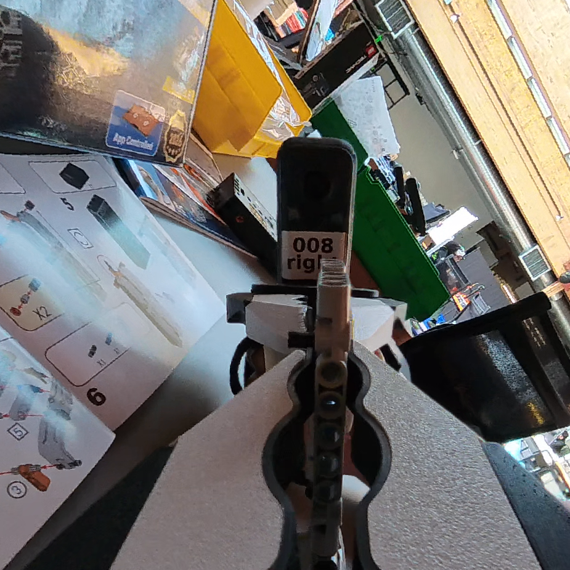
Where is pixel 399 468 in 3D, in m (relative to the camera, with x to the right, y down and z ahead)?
(0.021, 0.033, 0.083)

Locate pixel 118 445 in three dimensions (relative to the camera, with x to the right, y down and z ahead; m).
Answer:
(-0.067, 0.067, 0.200)

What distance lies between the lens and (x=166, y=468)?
8.8 cm

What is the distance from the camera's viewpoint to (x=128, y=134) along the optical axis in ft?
0.973

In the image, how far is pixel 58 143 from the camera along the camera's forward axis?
249mm

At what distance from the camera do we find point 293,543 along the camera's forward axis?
0.228 feet

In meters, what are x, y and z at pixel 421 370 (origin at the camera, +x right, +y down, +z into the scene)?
(0.353, 0.227, 1.221)

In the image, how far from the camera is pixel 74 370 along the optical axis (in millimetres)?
202

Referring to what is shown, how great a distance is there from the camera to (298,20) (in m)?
4.968

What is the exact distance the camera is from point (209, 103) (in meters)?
0.586

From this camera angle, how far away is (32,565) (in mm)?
69

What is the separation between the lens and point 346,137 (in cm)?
177.5
